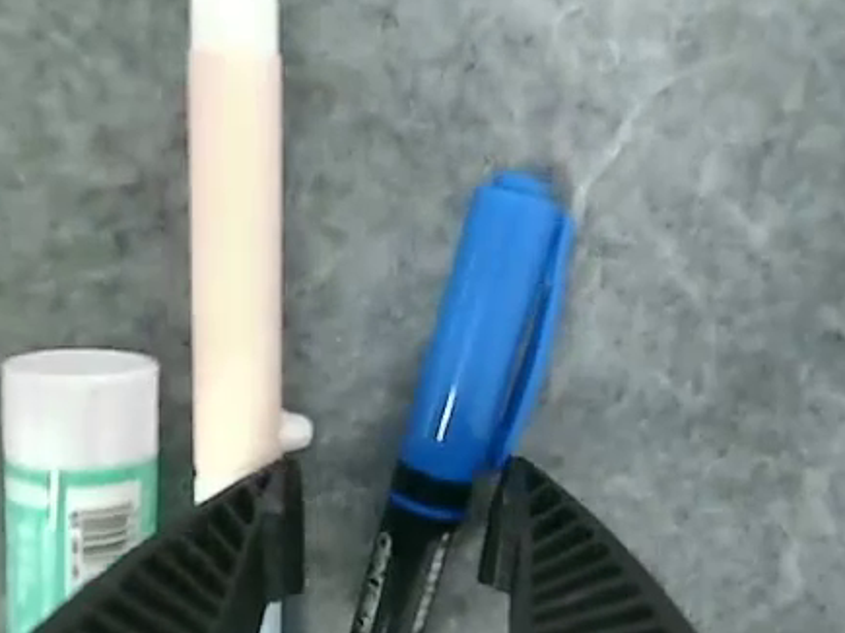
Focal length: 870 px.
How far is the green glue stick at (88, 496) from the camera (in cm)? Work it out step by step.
Actual size ≈ 1.9 cm
Endpoints: (5, 498), (158, 495)
Apparent size = √((158 − 5)² + (498 − 495)²) = 153 px
Distance from the camera = focal length × actual size ÷ apparent size = 870 × 1.9 ÷ 153 = 10.8 cm
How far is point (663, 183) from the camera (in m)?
0.12
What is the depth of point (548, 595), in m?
0.10
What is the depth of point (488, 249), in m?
0.12
